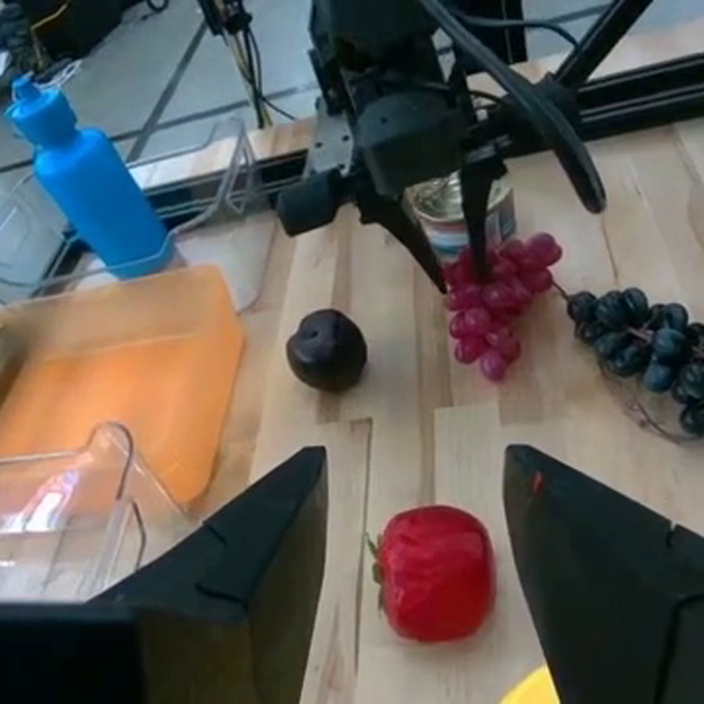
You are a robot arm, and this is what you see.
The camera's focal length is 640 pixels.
(1) Width across the dark fruit at [327, 352], please. I need it in centimetres. Digits only.
Solution: 5.6
(2) Tell me how wide the red fruit at [431, 550] is. I need it in centimetres. Digits only.
Solution: 5.7
(3) Need depth of the red fruit at [431, 550] from the camera. I need it in centimetres. Digits only.
Solution: 30.8
(4) Camera-to-dark fruit at [327, 352] range (centimetres)? Digits only.
Solution: 44.4
